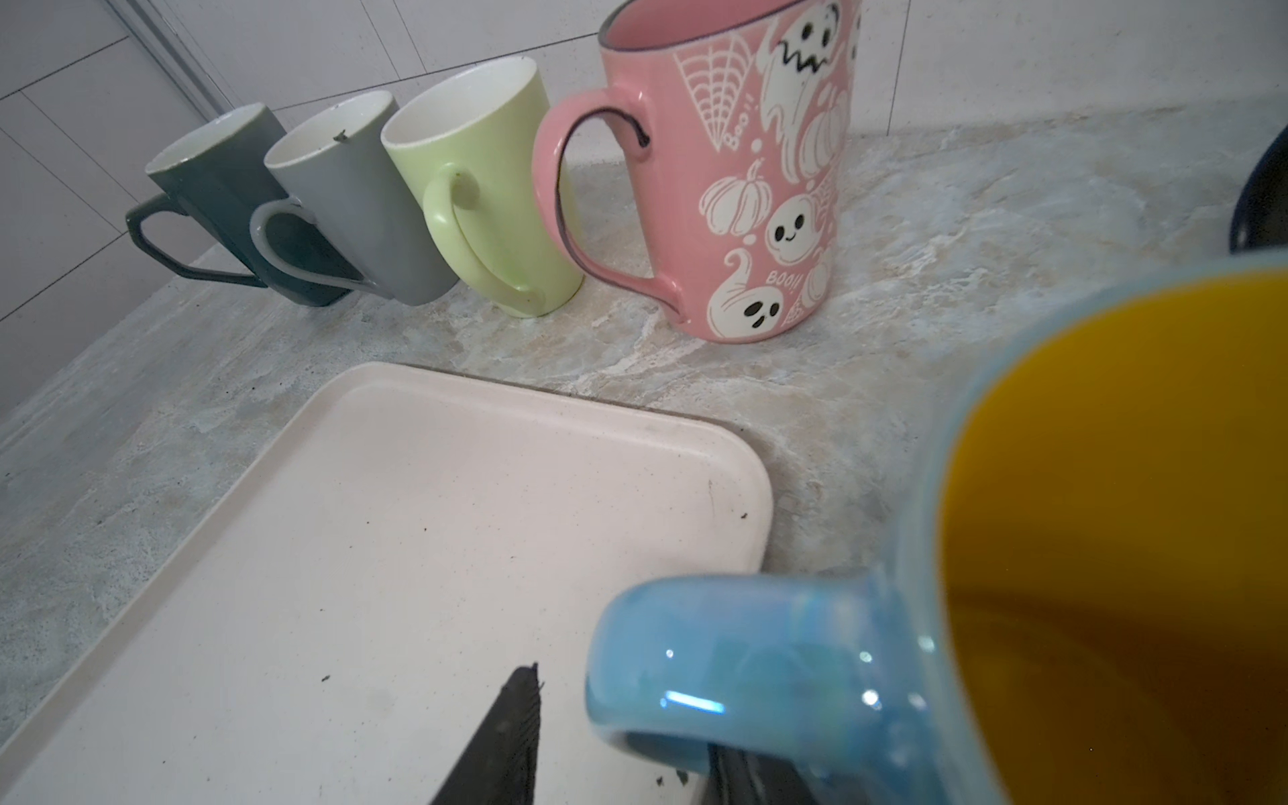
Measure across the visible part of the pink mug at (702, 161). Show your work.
True size ≈ 11.0 cm
Edges: (535, 143), (834, 176)
Size in the image = sqrt((834 - 535)^2 + (176 - 143)^2) = 301 px
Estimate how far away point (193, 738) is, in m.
0.18
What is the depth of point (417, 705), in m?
0.16
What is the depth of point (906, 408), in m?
0.18
